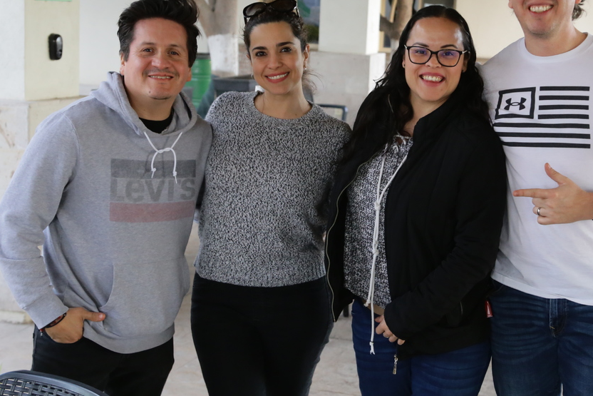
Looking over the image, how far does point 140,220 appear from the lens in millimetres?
2416

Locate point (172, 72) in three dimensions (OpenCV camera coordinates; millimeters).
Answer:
(-373, -377, 2412)

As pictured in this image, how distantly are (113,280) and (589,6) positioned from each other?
1419cm

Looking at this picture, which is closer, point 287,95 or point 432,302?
point 432,302

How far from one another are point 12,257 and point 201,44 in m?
15.2

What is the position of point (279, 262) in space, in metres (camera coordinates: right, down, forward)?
(-0.05, 0.20, 2.55)

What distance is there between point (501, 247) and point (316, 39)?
15.0m

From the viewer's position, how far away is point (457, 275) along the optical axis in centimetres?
221

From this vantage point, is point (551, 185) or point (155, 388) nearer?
point (551, 185)

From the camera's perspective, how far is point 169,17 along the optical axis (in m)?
2.44

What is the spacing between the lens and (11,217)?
2324mm

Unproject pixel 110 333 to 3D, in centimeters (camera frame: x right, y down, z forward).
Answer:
(-56, 41, 247)

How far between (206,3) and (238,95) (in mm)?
9443

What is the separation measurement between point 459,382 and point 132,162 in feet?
3.79

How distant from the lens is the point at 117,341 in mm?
2493

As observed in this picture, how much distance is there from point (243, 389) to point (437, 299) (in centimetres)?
75

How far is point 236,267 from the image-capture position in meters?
2.55

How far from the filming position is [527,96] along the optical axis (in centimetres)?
226

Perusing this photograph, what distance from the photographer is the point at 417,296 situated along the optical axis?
7.38 ft

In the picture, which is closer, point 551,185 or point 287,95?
point 551,185

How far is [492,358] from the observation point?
244 centimetres
